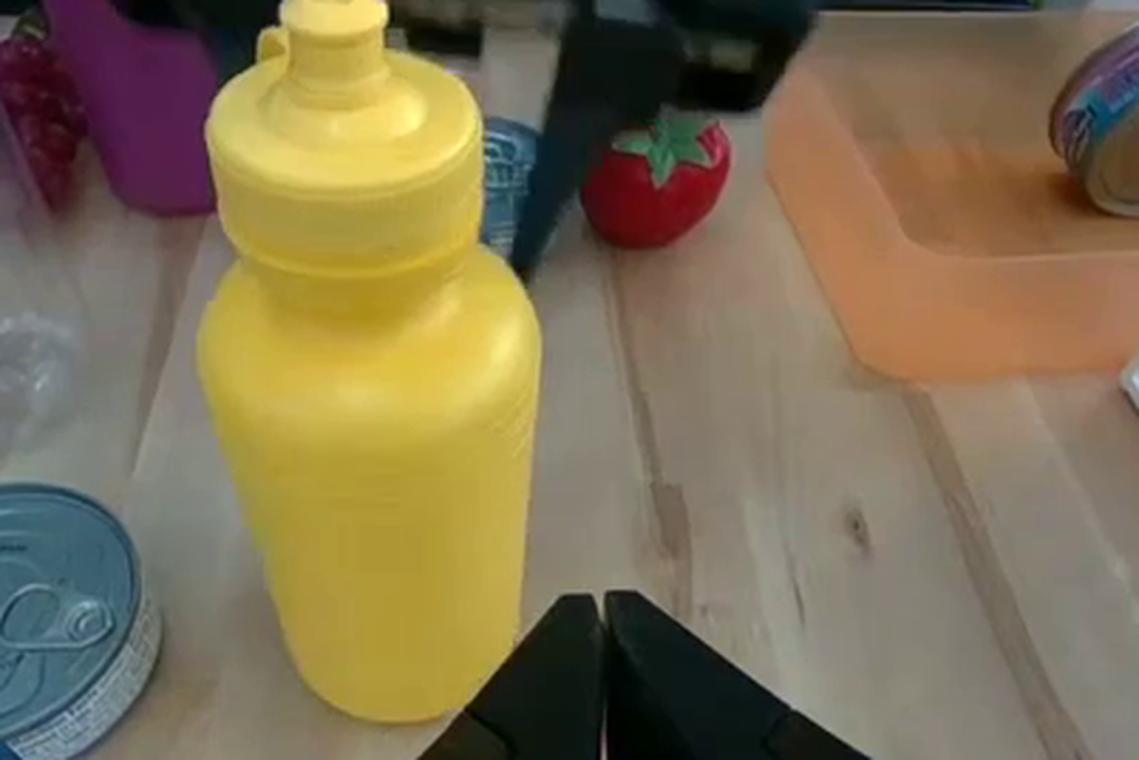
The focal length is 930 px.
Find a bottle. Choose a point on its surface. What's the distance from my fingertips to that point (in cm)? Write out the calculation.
Where the fingertips would meet: pixel (620, 643), depth ~ 10.9 cm
Bottle: pixel (372, 381), depth ~ 16.9 cm
Ahead = object depth - fingertip depth = 16.9 - 10.9 = 6.0 cm
Right of the fingertips ~ -3.9 cm
Down from the fingertips ~ -3.8 cm
Distance = sqrt(ahead**2 + right**2 + down**2) = sqrt(6.0**2 + (-3.9)**2 + (-3.8)**2) = 8.1 cm
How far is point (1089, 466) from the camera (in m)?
0.35
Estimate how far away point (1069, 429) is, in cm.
36.3
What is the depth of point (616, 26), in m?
0.21
